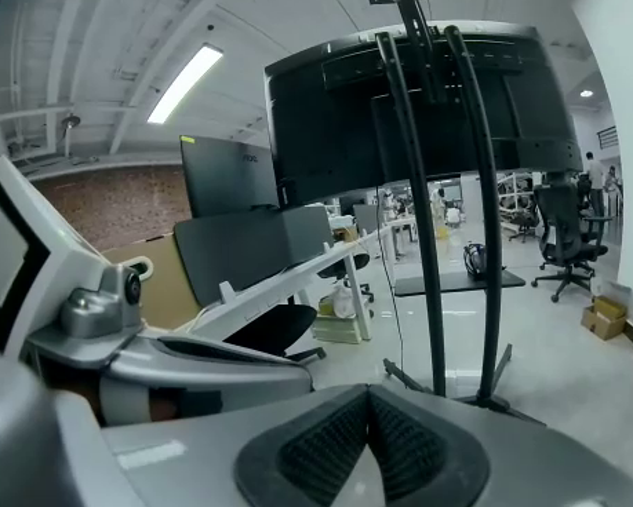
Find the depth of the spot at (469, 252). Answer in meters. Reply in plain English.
Maybe 0.586 meters.

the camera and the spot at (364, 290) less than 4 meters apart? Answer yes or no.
yes

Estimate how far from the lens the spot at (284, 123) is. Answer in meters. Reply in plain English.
I'd say 0.787 meters.

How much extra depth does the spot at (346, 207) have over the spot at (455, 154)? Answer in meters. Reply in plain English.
Around 1.061 meters, I think.

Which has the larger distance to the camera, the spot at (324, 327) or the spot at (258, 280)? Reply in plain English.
That would be the spot at (324, 327).

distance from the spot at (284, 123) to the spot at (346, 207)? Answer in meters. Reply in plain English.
Straight line: 0.891 meters.

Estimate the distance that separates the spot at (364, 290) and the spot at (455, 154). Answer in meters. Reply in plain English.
Roughly 1.862 meters in a straight line.

